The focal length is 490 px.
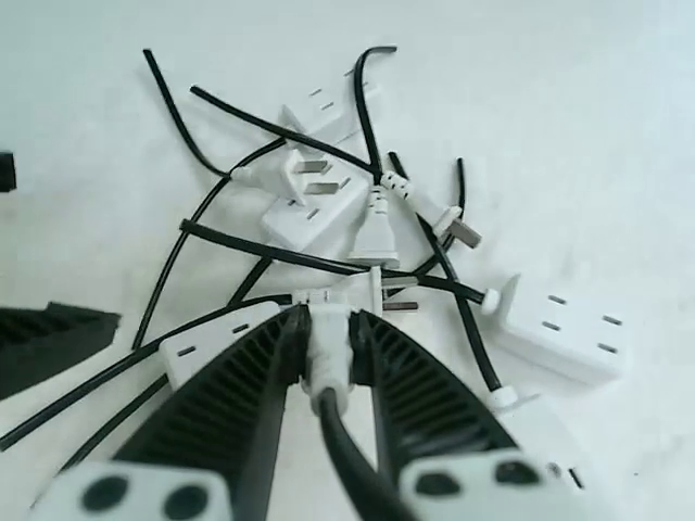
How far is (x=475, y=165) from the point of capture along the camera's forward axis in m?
0.253

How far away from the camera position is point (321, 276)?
22.9cm

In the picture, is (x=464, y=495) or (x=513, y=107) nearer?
(x=464, y=495)

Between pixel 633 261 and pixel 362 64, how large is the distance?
6.55 inches

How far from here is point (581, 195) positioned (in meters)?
0.239

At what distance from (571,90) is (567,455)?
0.647ft

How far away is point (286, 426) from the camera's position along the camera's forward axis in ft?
0.644

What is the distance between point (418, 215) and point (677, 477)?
0.140m

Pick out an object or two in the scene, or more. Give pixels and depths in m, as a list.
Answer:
- crosswise socket (212, 335): 0.188 m
- held plug (327, 352): 0.119 m

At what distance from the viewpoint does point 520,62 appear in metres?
0.288

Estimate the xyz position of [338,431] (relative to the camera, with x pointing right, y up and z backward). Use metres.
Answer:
(-0.001, -0.033, -0.092)

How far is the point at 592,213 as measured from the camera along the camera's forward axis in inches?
9.20

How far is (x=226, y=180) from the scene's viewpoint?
0.834 ft

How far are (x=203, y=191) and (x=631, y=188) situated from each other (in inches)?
8.40

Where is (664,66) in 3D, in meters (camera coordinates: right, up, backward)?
(0.182, 0.106, -0.279)

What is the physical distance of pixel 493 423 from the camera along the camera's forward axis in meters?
0.089

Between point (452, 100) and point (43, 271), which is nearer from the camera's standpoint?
point (43, 271)
